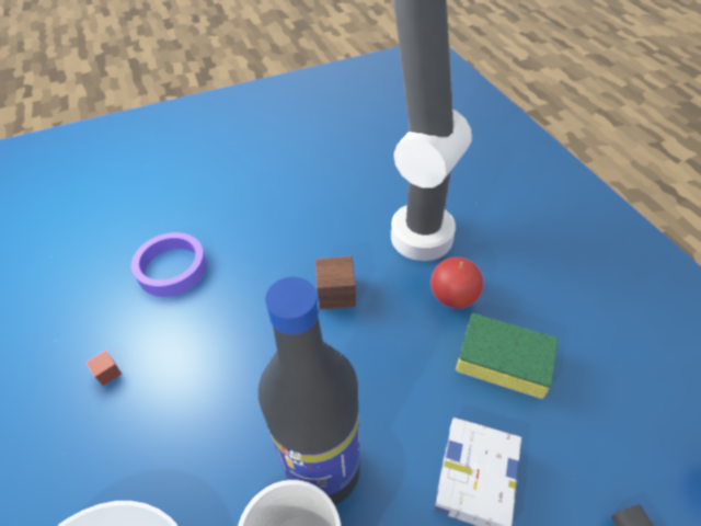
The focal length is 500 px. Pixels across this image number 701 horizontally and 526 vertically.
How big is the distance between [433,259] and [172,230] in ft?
1.264

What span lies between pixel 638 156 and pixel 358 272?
193.3 centimetres

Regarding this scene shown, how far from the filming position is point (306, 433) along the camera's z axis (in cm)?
35.7

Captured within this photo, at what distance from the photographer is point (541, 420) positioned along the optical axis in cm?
55.3

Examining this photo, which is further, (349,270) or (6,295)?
(6,295)

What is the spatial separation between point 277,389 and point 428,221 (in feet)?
1.247

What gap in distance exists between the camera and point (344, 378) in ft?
1.190

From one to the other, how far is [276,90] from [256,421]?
674 millimetres

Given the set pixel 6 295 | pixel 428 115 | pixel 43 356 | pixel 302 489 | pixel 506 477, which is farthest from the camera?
pixel 6 295

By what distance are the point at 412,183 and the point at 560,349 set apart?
0.884ft

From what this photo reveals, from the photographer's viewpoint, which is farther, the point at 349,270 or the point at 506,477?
the point at 349,270

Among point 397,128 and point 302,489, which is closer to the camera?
point 302,489

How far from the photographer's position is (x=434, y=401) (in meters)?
0.569

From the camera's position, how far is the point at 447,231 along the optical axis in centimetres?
69.0

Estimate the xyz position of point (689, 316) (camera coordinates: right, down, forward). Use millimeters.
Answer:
(426, 67, 635)

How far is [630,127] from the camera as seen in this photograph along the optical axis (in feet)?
7.419

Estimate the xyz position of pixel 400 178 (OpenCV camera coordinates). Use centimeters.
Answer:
(8.1, -13.7, 81.6)

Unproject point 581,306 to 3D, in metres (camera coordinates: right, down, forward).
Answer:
(0.296, 0.056, 0.648)

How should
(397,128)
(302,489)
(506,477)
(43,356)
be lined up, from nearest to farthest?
1. (302,489)
2. (506,477)
3. (43,356)
4. (397,128)

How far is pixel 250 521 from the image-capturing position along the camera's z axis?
414mm

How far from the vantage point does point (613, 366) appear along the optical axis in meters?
0.592

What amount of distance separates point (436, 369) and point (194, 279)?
0.337m

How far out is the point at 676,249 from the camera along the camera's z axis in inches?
27.80
